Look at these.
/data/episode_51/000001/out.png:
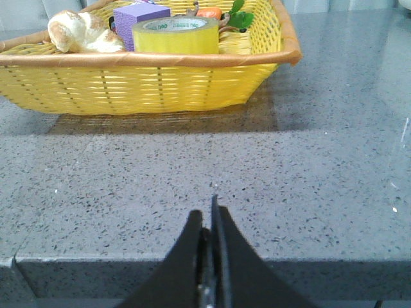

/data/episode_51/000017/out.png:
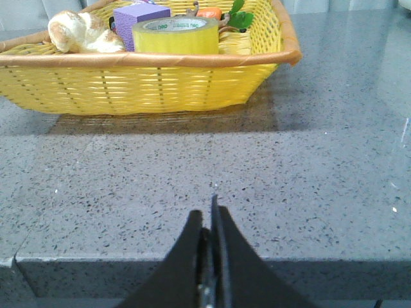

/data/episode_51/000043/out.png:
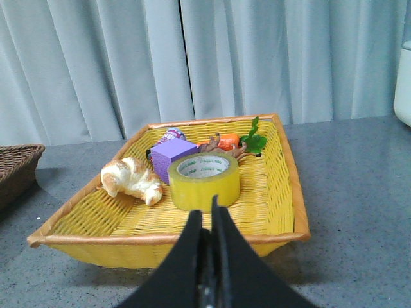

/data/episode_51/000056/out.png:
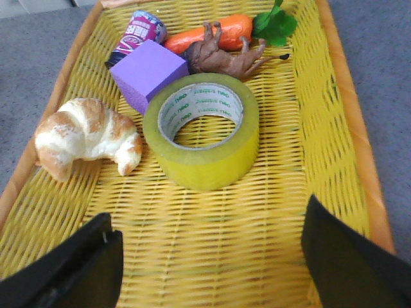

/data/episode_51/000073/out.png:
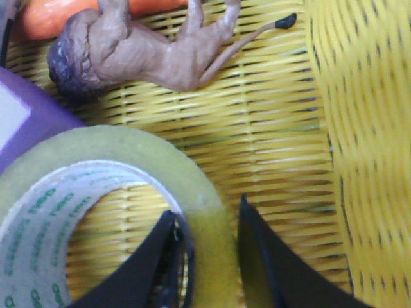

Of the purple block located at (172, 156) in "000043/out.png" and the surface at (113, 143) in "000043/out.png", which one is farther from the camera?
The surface at (113, 143) in "000043/out.png".
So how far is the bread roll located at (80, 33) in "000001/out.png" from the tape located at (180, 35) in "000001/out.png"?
13.0 centimetres.
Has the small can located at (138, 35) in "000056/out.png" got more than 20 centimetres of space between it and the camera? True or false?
True.
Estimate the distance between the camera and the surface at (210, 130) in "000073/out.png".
17.4 centimetres.
